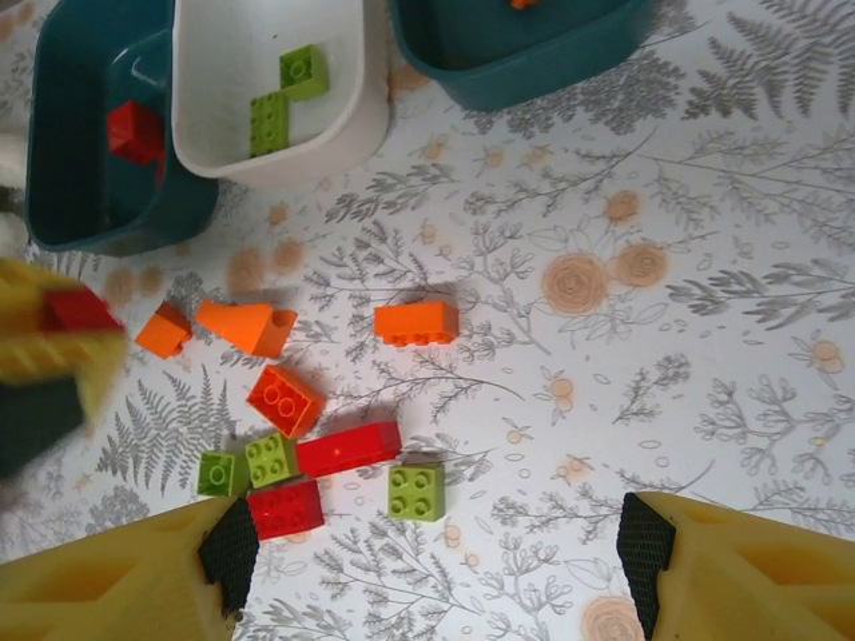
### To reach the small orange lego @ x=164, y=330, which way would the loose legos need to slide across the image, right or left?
Left

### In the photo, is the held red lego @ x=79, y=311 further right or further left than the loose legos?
Left

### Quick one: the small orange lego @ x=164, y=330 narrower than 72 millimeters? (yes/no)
Yes

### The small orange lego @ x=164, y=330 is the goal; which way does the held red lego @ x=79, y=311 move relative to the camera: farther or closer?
Farther

